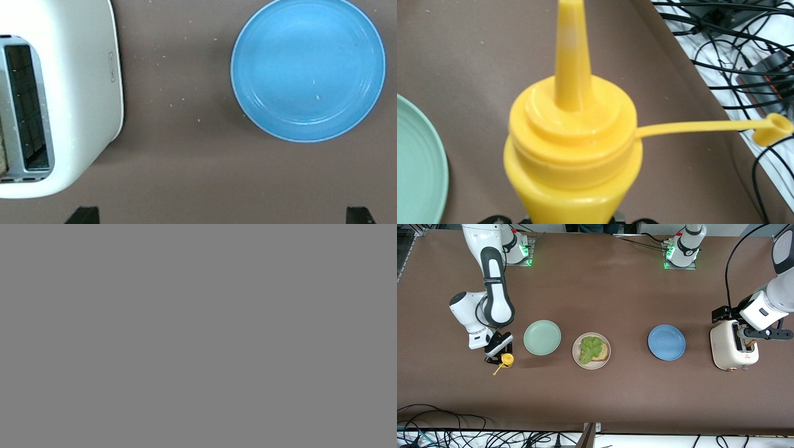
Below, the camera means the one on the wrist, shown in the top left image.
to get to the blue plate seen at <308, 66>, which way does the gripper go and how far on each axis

Go 8.5 cm to the right, 1.6 cm up and 39.0 cm forward.

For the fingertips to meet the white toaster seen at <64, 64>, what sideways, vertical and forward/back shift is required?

The move is 17.1 cm to the left, 3.5 cm up and 24.1 cm forward.

